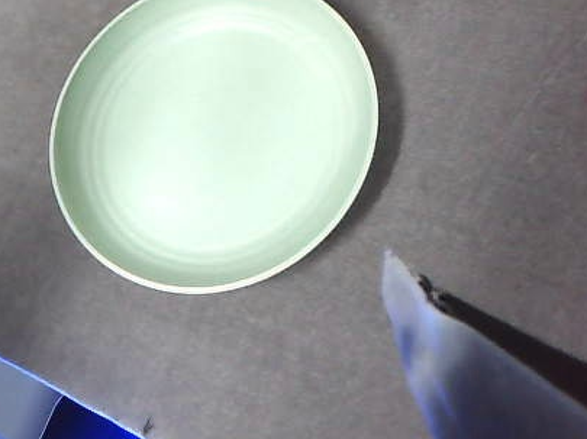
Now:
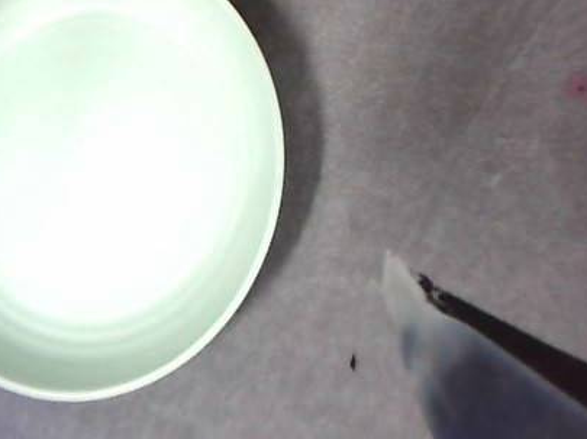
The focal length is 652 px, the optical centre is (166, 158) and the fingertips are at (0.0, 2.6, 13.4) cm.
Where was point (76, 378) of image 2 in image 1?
[191, 282]
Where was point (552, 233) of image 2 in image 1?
[573, 195]
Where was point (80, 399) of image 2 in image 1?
[194, 292]
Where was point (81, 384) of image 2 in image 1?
[195, 285]
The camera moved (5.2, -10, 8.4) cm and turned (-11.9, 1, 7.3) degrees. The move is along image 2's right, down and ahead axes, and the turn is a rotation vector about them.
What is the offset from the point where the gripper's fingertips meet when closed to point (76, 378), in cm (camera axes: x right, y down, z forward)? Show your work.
In image 1: (191, 282)
Lens distortion: small
Without the rotation = (191, 282) rotated by (11.9, -1, -7.3) degrees = (186, 142)
Parallax in y = 142 − 378 = -236 px
Pixels from centre = 142 − 158 = -16 px
Depth = (focal length × move down − pixels from centre × move ahead) ÷ parallax = (652 × (-10) − (-16) × 8.4) ÷ (-236) = (-6520 − (-134.4)) ÷ (-236) = -6385.6 ÷ (-236) = 27.1 cm
Right of the camera = (x − centre x) × depth ÷ focal length = (76 − 166) × 27.1 ÷ 652 = -3.7 cm
Down from the camera = (y − centre y) × depth ÷ focal length = (378 − 158) × 27.1 ÷ 652 = 9.1 cm
From the fingertips = (right, down, depth) − fingertips = (-3.7, 9.1, 27.1) − (0.0, 2.6, 13.4) = (-3.7, 6.5, 13.7) cm
Would closing now pinch that exact spot? no
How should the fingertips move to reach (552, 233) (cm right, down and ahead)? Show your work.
In image 1: (573, 195)
Lens distortion: small
Without the rotation = (573, 195) rotated by (11.9, -1, -7.3) degrees = (557, 7)
Parallax in y = 7 − 233 = -226 px
Pixels from centre = 7 − 158 = -151 px
Depth = (focal length × move down − pixels from centre × move ahead) ÷ parallax = (652 × (-10) − (-151) × 8.4) ÷ (-226) = (-6520 − (-1268.4)) ÷ (-226) = -5251.6 ÷ (-226) = 23.2 cm
Right of the camera = (x − centre x) × depth ÷ focal length = (552 − 166) × 23.2 ÷ 652 = 13.7 cm
Down from the camera = (y − centre y) × depth ÷ focal length = (233 − 158) × 23.2 ÷ 652 = 2.7 cm
From the fingertips = (right, down, depth) − fingertips = (13.7, 2.7, 23.2) − (0.0, 2.6, 13.4) = (13.7, 0.1, 9.8) cm
Would closing now pinch that exact spot? no
